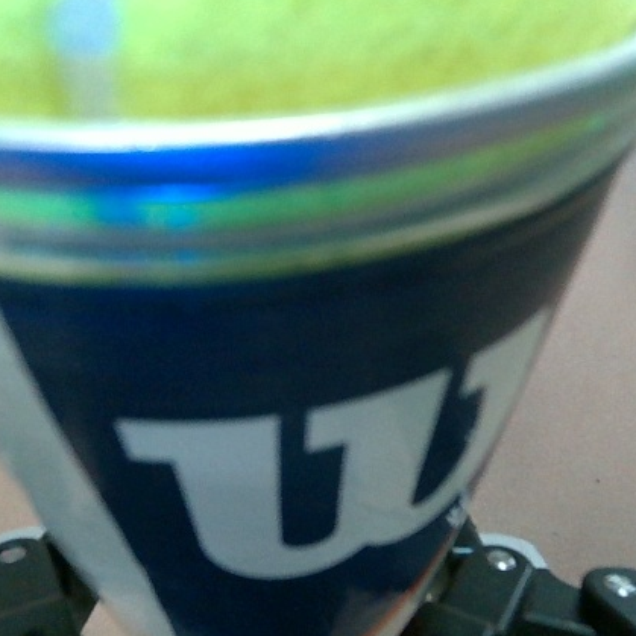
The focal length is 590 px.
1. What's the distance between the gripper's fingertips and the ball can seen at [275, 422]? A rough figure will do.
5in.
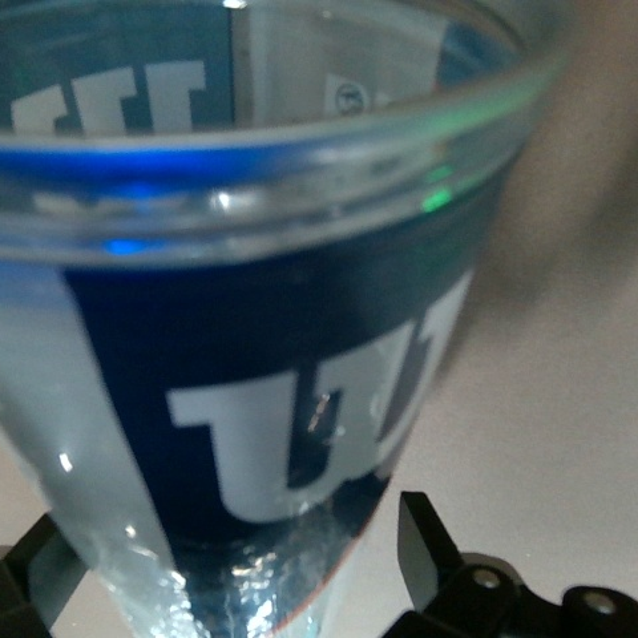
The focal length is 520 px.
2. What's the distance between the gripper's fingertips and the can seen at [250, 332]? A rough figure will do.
3in.
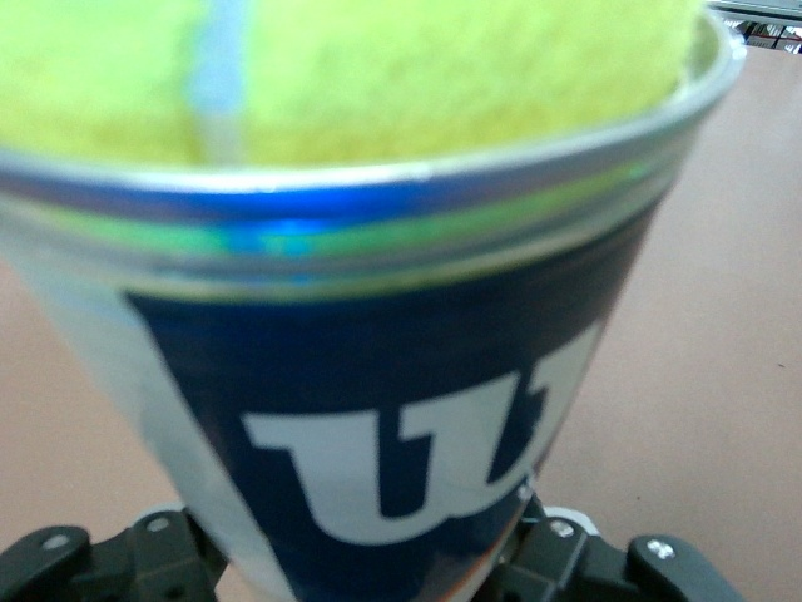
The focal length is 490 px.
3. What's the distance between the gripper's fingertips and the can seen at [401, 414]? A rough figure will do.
5in.
